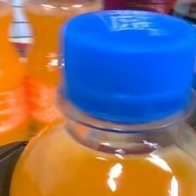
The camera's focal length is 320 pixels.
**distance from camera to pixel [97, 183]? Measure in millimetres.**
69 mm

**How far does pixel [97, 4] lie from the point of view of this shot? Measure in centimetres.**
24.3 cm

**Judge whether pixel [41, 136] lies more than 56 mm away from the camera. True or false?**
true

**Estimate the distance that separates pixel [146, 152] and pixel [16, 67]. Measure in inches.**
7.4 in

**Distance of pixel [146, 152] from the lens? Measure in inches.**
2.8 in

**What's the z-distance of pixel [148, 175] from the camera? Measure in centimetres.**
6.9 cm

